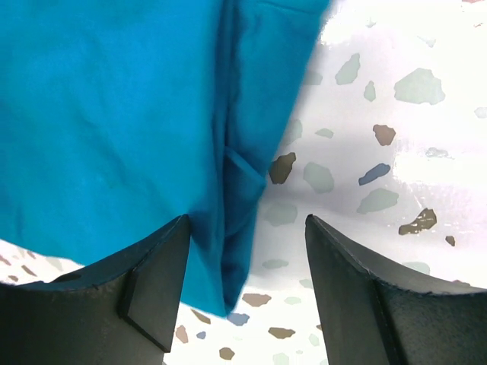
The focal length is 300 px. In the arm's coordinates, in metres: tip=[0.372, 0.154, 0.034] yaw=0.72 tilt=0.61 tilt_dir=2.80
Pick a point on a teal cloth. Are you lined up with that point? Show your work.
Teal cloth: at (146, 109)
Going straight down, the gripper lands at: (256, 210)
Error right in the picture ≈ -0.057 m
Error up in the picture ≈ 0.053 m
Picture right, in the arm's axes = (cos(yaw), sin(yaw)) = (cos(0.72), sin(0.72)) = (0.752, 0.659)
Picture up, in the arm's axes = (-sin(yaw), cos(yaw)) = (-0.659, 0.752)
Move = error right × picture right + error up × picture up = -0.057 × (0.752, 0.659) + 0.053 × (-0.659, 0.752) = (-0.078, 0.002) m
Goal = tip + move = (0.372, 0.154) + (-0.078, 0.002) = (0.294, 0.156) m
Length of the move = √((-0.078)² + 0.002²) = 0.078 m
Lined up (within 0.02 m)? 0.078 ≥ 0.02, so no
